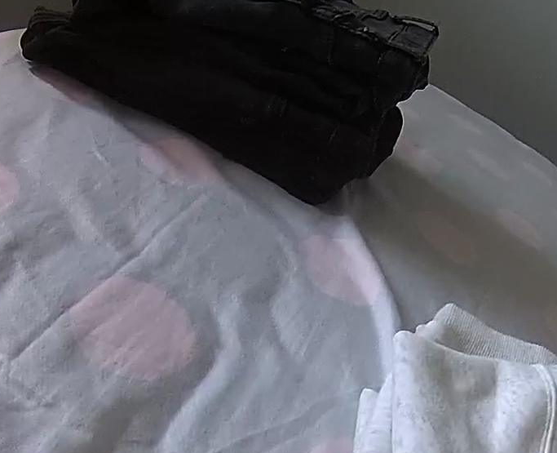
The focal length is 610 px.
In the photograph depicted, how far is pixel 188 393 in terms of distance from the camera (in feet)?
0.964

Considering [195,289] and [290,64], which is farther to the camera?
[290,64]

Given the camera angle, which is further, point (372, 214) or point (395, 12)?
point (395, 12)

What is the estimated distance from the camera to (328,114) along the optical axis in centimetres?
48.2

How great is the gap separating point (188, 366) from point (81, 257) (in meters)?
0.095

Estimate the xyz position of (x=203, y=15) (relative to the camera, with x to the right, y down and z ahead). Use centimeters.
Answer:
(-6.7, -17.5, 47.9)

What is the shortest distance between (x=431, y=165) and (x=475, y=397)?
45.1 centimetres

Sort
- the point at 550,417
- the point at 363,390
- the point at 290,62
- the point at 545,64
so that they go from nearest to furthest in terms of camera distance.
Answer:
the point at 550,417
the point at 363,390
the point at 290,62
the point at 545,64

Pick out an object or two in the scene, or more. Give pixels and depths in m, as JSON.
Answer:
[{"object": "pale grey sweatshirt", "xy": [512, 448], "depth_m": 0.280}]

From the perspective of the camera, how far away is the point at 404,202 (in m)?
0.588

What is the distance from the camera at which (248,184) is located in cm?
48.8

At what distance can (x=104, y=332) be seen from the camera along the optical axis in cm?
30.2

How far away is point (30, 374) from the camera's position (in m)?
0.262

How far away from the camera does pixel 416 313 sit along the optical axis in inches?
16.92

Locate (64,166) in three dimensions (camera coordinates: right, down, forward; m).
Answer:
(-0.152, -0.047, 0.412)

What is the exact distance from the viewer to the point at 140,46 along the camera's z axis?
1.627ft

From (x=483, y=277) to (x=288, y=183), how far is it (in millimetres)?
197

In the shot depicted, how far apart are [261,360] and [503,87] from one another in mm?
1682
